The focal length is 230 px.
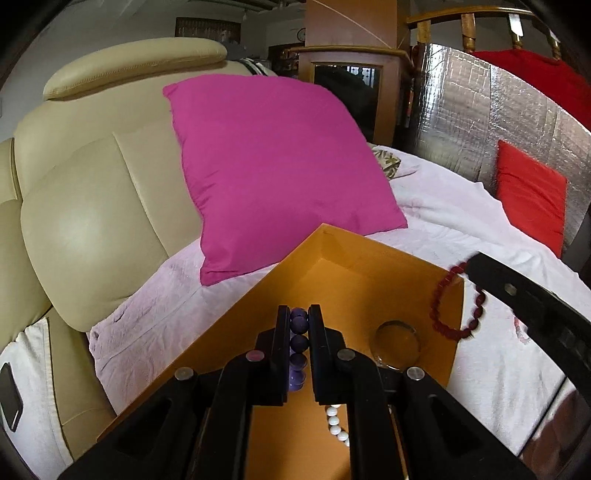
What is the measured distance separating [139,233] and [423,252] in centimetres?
46.3

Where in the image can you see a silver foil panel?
(465, 111)

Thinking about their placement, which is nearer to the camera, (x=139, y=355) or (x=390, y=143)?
(x=139, y=355)

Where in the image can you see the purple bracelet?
[298, 343]

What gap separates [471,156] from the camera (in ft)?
2.25

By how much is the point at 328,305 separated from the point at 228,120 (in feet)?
0.93

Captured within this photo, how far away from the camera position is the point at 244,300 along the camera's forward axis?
0.686 ft

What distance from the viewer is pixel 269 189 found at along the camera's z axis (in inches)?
10.89

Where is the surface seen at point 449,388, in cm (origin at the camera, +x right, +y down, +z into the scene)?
(16.7, 14.6, 17.0)

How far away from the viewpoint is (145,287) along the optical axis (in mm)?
276

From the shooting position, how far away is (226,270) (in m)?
0.29

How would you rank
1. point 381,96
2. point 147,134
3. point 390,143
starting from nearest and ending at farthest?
point 147,134 < point 381,96 < point 390,143

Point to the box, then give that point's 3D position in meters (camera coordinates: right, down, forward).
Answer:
(355, 281), at (0.081, 0.036, 0.297)

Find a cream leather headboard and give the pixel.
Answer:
(96, 207)

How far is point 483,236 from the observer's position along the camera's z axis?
40.6 cm

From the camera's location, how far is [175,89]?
0.926 feet

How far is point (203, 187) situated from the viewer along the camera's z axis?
0.880 feet

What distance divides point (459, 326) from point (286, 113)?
0.37m

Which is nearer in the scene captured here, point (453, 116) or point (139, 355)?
point (139, 355)

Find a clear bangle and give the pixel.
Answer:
[396,342]

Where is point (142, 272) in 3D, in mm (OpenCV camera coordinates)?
(-225, 27, 281)
